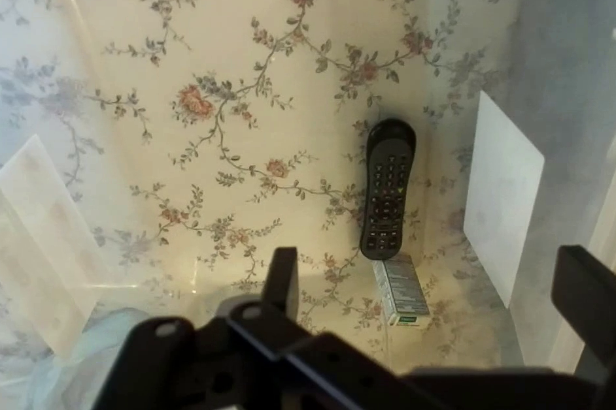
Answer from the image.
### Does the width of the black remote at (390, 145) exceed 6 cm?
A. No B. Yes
A. No

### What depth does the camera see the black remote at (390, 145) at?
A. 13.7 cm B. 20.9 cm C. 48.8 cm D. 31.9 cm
C. 48.8 cm

